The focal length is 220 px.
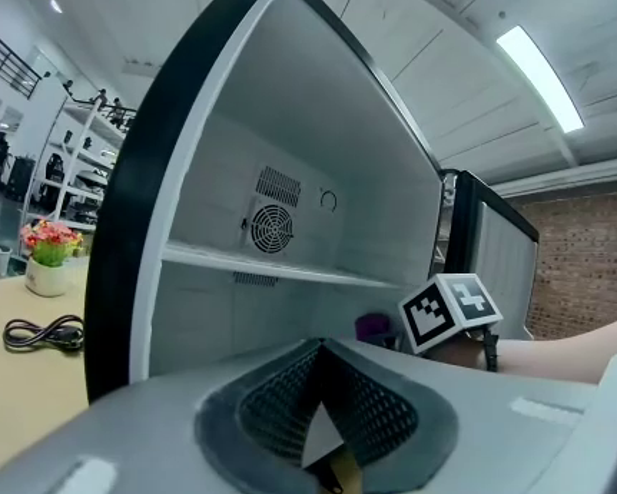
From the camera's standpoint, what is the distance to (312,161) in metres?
0.369

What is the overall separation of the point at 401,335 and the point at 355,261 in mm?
170

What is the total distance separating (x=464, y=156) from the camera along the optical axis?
2.539 metres

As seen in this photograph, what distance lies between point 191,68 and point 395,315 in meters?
0.402

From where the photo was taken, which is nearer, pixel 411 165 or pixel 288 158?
pixel 411 165

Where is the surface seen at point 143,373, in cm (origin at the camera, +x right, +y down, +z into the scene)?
(-8.4, 6.5, 8.8)

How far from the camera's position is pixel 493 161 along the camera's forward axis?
2346 mm

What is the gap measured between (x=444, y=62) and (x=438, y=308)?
2223 millimetres

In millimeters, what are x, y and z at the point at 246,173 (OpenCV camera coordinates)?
(-97, -113, 321)

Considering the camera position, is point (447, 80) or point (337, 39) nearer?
point (337, 39)

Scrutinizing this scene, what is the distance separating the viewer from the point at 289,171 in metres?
0.374

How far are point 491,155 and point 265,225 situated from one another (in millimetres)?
3403

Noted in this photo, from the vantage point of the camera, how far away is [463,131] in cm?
205.8

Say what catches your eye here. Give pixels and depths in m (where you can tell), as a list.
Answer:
- flower pot (50, 261)
- cloth (374, 330): 0.340 m
- black cable (42, 335)

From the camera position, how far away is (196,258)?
140 millimetres

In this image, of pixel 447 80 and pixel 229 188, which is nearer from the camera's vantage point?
pixel 229 188

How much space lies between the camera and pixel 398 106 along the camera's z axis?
0.682 feet

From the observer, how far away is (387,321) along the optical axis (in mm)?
356
